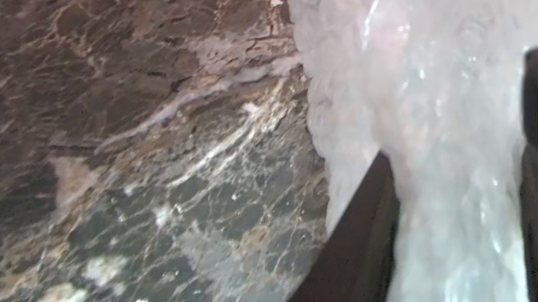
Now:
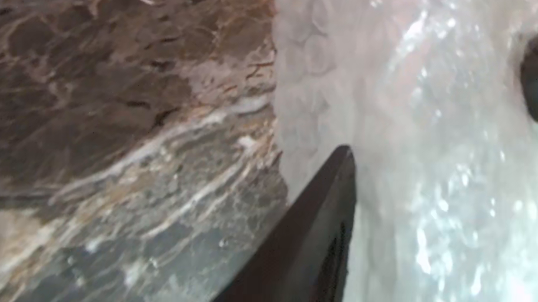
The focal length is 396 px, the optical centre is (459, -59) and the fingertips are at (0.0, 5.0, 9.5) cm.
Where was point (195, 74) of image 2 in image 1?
[201, 48]
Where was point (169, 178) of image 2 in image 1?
[185, 138]
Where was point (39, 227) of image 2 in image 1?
[88, 172]
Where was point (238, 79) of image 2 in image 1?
[239, 51]
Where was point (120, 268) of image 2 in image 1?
[151, 210]
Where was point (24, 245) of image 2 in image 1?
[79, 186]
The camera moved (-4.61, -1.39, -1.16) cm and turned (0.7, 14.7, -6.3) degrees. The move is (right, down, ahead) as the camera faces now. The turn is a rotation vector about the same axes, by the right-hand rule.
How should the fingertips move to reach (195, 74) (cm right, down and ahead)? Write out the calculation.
Match in image 1: (201, 48)
Lens distortion: small
Corrected for the turn = (201, 48) rotated by (-0.7, -14.7, 6.3) degrees = (7, 38)
Disparity in x = 7 − 195 = -188 px
Pixels from centre = 7 − 459 = -452 px
Depth = (focal length × move right − pixels from centre × move ahead) ÷ disparity = (396 × (-4.61) − (-452) × (-1.16)) ÷ (-188) = (-1825.56 − 524.32) ÷ (-188) = -2349.88 ÷ (-188) = 12.5 cm
Right of the camera ≈ -8.3 cm
Down from the camera ≈ 3.9 cm
From the fingertips = (right, down, depth) − fingertips = (-8.3, 3.9, 12.5) − (0.0, 5.0, 9.5) = (-8.3, -1.1, 3.0) cm
Between the fingers? no
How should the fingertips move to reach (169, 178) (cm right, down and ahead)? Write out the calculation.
Match in image 1: (185, 138)
Lens distortion: small
Corrected for the turn = (185, 138) rotated by (-0.7, -14.7, 6.3) degrees = (-35, 153)
Disparity in x = -35 − 169 = -204 px
Pixels from centre = -35 − 459 = -494 px
Depth = (focal length × move right − pixels from centre × move ahead) ÷ disparity = (396 × (-4.61) − (-494) × (-1.16)) ÷ (-204) = (-1825.56 − 573.04) ÷ (-204) = -2398.6 ÷ (-204) = 11.8 cm
Right of the camera ≈ -8.7 cm
Down from the camera ≈ 6.7 cm
From the fingertips = (right, down, depth) − fingertips = (-8.7, 6.7, 11.8) − (0.0, 5.0, 9.5) = (-8.7, 1.7, 2.3) cm
Between the fingers? no
